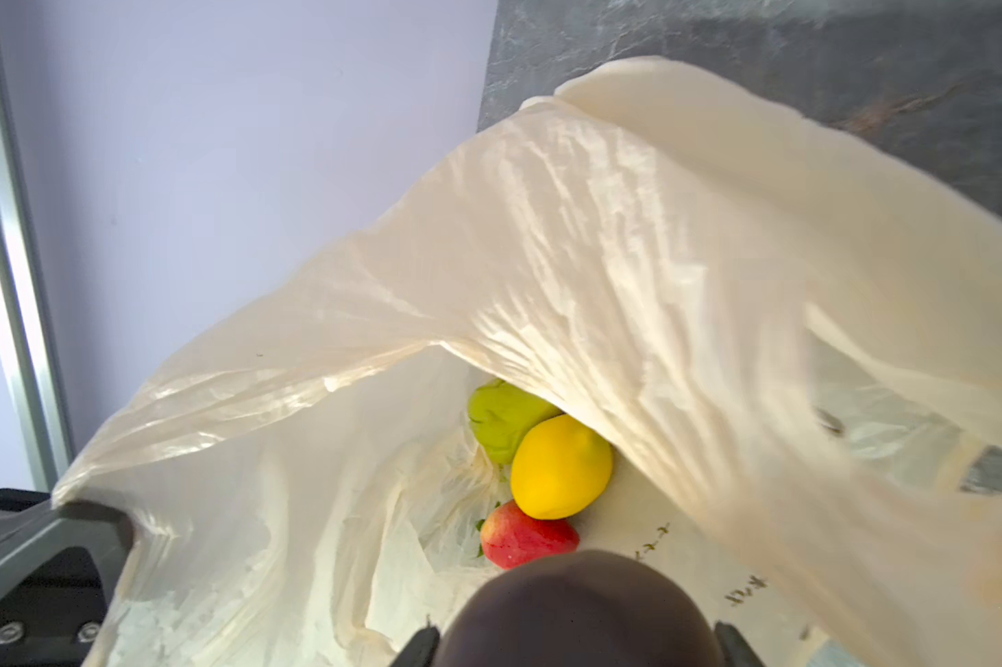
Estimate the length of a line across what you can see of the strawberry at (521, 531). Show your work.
Actual size ≈ 6.6 cm
Edges: (481, 543), (566, 519)
Apparent size = √((566 - 481)² + (543 - 519)²) = 88 px
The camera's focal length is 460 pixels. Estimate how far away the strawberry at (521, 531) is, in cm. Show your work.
Depth = focal length × actual size / apparent size = 460 × 6.6 / 88 = 34.5 cm
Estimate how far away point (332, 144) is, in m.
0.482
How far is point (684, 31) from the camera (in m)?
0.272
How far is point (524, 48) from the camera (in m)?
0.426
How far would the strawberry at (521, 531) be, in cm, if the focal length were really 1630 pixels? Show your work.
Depth = focal length × actual size / apparent size = 1630 × 6.6 / 88 = 122.2 cm
